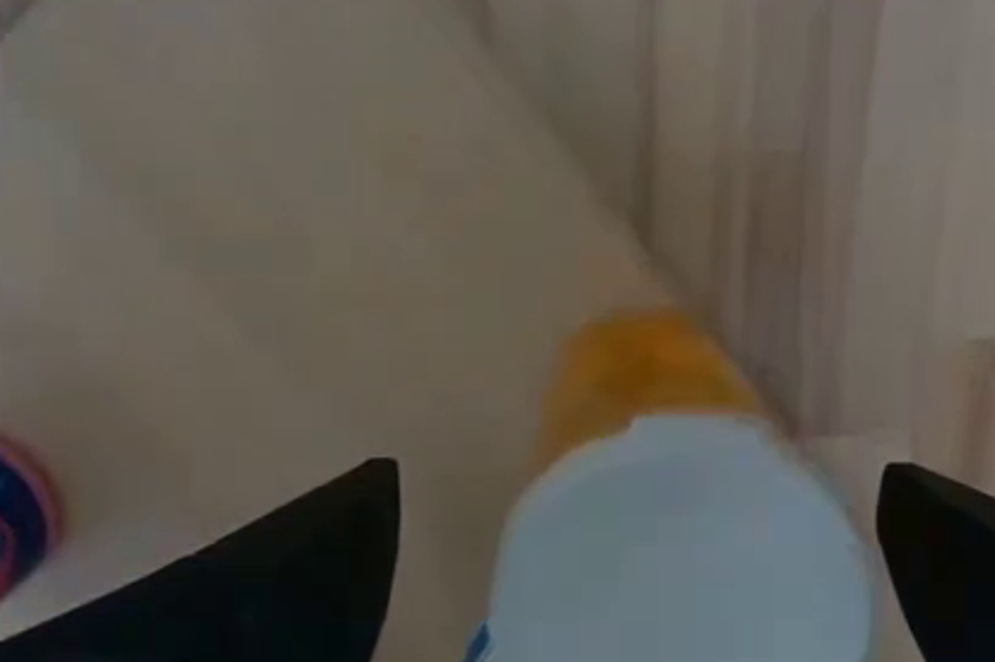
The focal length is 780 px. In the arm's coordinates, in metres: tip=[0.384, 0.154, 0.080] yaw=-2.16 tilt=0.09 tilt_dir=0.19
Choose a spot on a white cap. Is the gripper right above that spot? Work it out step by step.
White cap: at (683, 590)
Going straight down, the gripper lands at: (658, 503)
Gap right in the image ≈ 0.002 m
Gap up in the image ≈ 0.000 m
Image right, in the arm's axes = (cos(yaw), sin(yaw)) = (cos(-2.16), sin(-2.16)) = (-0.556, -0.831)
Image up, in the arm's axes = (-sin(yaw), cos(yaw)) = (0.831, -0.556)
Move = gap right * image right + gap up * image up = 0.002 * (-0.556, -0.831) + 0.000 * (0.831, -0.556) = (-0.001, -0.002) m
New position = tip + move = (0.384, 0.154) + (-0.001, -0.002) = (0.383, 0.152) m
Distance to move = sqrt((-0.001)^2 + (-0.002)^2) = 0.002 m
Lined up (within 0.02 m)? 0.002 < 0.02, so yes
